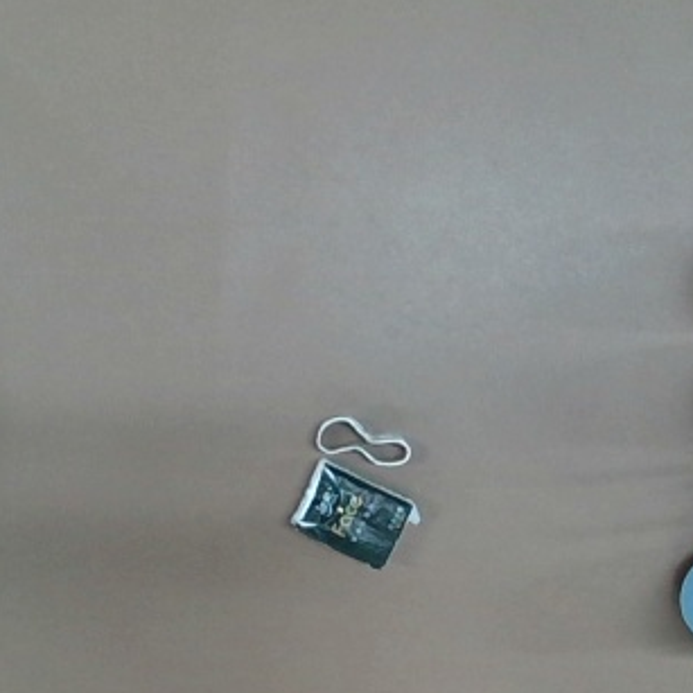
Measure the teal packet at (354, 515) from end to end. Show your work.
Real size: about 7.3 cm
Edges: (306, 493), (398, 536)
Apparent size = sqrt((398 - 306)^2 + (536 - 493)^2) = 102 px
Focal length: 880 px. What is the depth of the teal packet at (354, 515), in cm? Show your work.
Distance = focal length * real size / apparent size = 880 * 7.3 / 102 = 63.0 cm
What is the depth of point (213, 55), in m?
0.613
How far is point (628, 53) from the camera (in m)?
0.616
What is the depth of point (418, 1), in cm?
61.0
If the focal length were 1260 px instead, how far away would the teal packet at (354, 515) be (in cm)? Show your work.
Distance = focal length * real size / apparent size = 1260 * 7.3 / 102 = 90.2 cm
